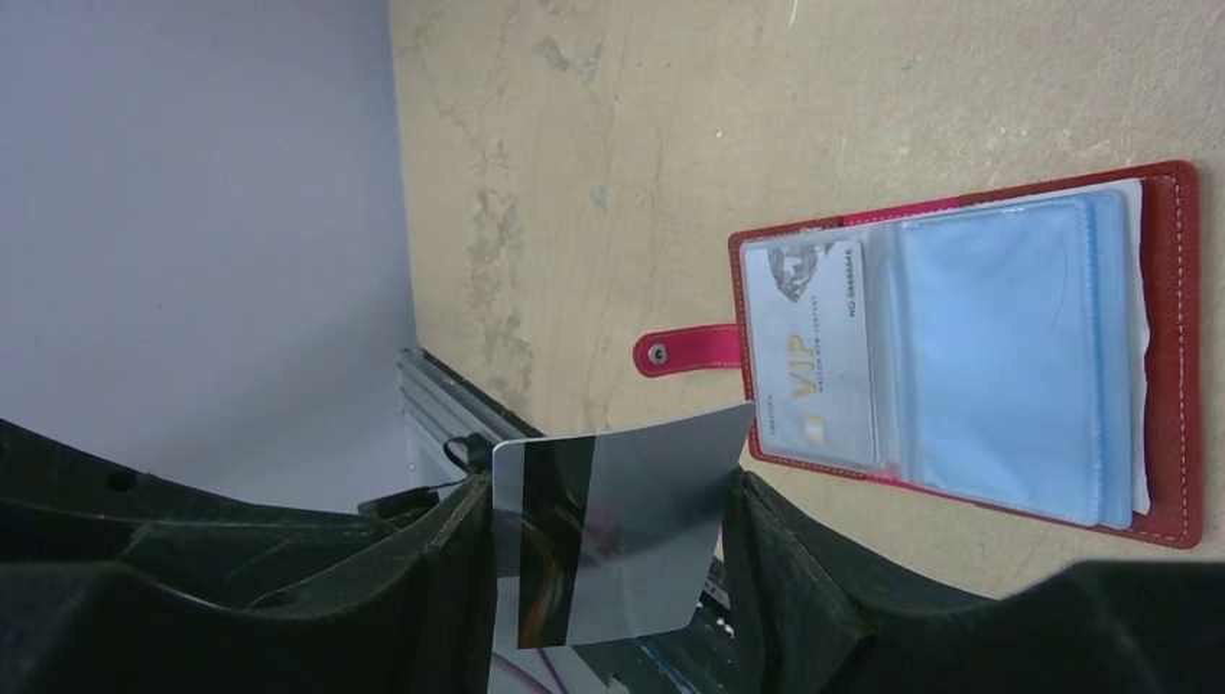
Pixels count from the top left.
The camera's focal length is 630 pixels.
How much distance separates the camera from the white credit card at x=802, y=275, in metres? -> 0.246 metres
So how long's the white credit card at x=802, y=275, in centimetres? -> 9.2 centimetres
